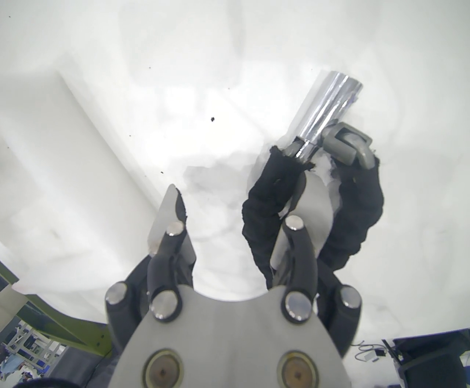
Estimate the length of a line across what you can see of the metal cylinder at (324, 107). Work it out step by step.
Physical size ≈ 1.7 cm
Endpoints: (312, 100), (341, 117)
Size in the image = sqrt((341 - 312)^2 + (117 - 100)^2) = 34 px
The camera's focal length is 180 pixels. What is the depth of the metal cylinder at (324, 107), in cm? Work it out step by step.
Depth = focal length * physical size / size in the image = 180 * 1.7 / 34 = 9.0 cm
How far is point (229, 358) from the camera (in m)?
0.05
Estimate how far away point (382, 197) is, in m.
0.10
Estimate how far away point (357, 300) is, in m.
0.07
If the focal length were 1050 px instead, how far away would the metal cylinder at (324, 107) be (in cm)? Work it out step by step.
Depth = focal length * physical size / size in the image = 1050 * 1.7 / 34 = 52.5 cm
